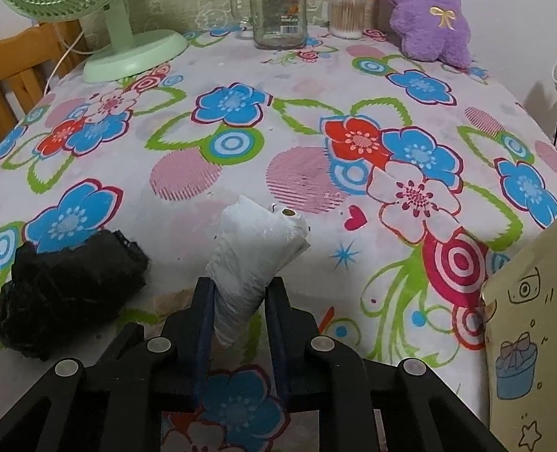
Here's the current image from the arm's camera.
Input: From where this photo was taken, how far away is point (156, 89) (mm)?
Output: around 297 mm
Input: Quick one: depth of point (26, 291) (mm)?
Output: around 106 mm
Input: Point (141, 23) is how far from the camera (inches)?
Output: around 16.4 in
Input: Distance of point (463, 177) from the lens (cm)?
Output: around 20.2 cm
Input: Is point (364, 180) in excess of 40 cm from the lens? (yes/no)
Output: no
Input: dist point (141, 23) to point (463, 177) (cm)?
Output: around 55.4 cm
